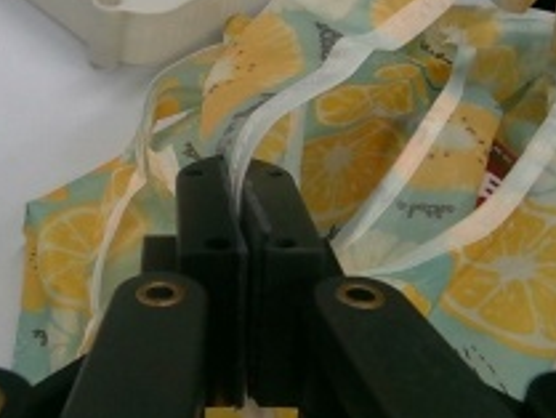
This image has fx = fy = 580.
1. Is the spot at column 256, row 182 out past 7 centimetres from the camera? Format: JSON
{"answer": true}
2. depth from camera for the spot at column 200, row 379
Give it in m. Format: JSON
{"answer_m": 0.062}
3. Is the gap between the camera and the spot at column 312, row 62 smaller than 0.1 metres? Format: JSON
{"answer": false}
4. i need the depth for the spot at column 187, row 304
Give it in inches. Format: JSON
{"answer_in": 2.9}
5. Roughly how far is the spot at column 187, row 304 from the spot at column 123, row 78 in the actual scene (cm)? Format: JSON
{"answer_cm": 24.9}
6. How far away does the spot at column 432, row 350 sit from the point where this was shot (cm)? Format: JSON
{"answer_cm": 6.9}
